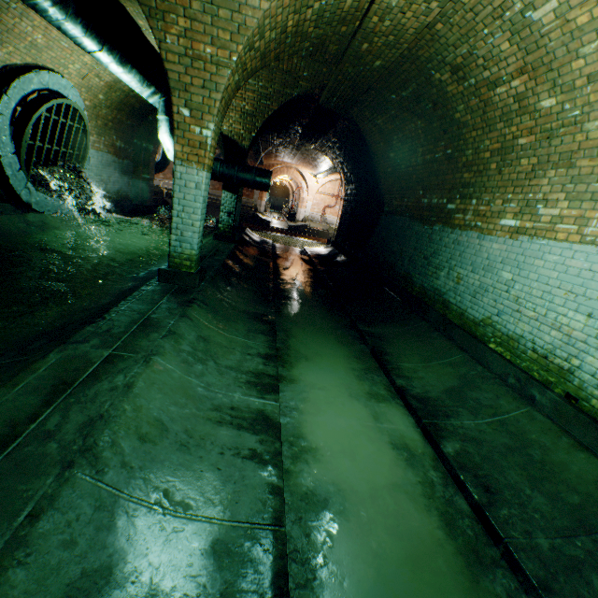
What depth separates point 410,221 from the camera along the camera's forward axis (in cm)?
753

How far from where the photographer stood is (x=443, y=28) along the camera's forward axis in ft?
13.6

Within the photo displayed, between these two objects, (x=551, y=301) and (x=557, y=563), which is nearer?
(x=557, y=563)

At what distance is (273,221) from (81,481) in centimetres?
2752

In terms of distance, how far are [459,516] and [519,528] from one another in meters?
0.41

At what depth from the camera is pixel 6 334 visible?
324cm

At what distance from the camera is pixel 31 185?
23.9ft

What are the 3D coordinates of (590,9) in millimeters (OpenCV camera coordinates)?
(2772, -2754, 2848)

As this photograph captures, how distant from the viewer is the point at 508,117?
14.1 ft

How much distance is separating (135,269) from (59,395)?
4.52 meters

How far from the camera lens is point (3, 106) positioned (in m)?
6.18

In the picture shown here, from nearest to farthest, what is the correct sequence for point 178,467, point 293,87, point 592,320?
point 178,467 < point 592,320 < point 293,87

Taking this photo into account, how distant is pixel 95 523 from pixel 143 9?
497 cm

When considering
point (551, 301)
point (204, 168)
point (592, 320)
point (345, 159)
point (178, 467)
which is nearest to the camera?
point (178, 467)

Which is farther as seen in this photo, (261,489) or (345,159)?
(345,159)

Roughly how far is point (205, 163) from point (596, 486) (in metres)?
5.66

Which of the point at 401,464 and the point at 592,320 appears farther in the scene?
the point at 592,320

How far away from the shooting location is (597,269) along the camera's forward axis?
10.6 feet

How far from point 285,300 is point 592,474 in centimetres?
531

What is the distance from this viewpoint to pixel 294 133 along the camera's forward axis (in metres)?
12.7

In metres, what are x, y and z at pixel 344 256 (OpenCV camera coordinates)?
(1.85, -1.74, 12.23)

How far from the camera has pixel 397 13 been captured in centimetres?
396

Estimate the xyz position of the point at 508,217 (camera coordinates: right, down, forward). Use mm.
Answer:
(3149, -1227, 4488)
